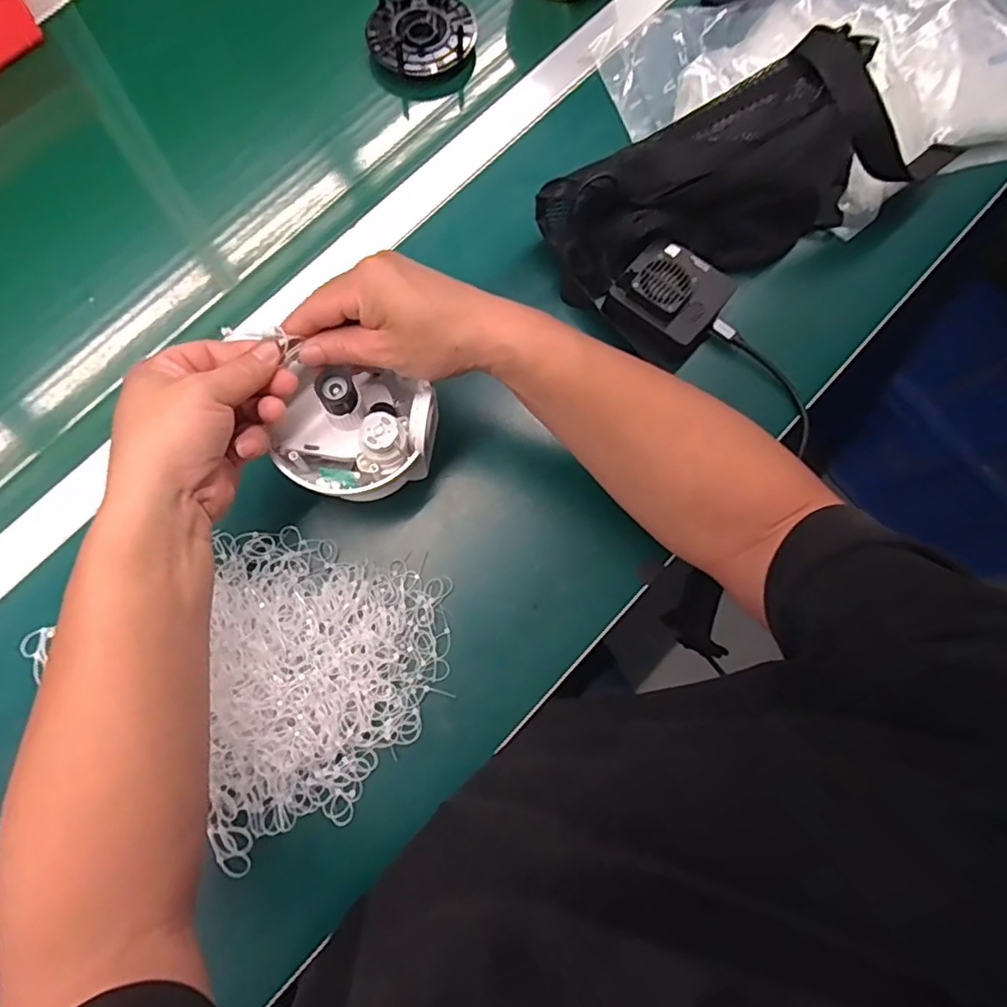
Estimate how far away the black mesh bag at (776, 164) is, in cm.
45.8
